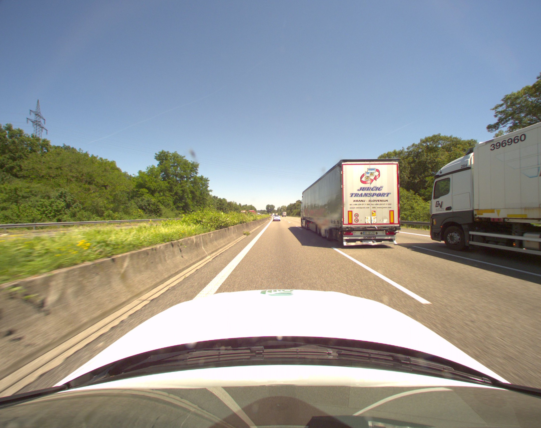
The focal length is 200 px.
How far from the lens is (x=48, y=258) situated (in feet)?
9.38

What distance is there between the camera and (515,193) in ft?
19.8

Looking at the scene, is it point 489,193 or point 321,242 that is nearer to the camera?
point 489,193

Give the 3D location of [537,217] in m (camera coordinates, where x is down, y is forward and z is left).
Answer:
(0.11, 5.55, -7.22)

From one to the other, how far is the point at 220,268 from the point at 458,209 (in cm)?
922

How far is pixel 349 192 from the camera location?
7810mm

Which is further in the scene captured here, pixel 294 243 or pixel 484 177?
pixel 294 243

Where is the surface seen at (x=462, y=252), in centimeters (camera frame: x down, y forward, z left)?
(146, 756, -703)

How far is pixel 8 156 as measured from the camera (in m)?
45.4

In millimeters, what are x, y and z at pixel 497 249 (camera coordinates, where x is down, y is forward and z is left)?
(1183, 6601, -7282)

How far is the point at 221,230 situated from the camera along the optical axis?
10392 millimetres

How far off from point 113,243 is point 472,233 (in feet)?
36.2

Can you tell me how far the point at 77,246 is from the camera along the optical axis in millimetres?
3428

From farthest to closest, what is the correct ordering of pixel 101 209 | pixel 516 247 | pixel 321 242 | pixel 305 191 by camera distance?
pixel 101 209 > pixel 305 191 > pixel 321 242 > pixel 516 247

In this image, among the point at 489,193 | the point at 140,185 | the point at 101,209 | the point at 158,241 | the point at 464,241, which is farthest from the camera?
the point at 140,185

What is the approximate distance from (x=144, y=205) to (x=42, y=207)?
2102 centimetres

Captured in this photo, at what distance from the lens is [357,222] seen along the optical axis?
7714 millimetres

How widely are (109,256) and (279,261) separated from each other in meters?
4.42

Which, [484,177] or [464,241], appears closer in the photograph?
[484,177]

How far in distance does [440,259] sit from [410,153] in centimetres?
394

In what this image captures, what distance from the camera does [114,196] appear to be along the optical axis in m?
34.0

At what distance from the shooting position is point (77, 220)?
25.3 m

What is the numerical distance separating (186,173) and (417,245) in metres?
57.0
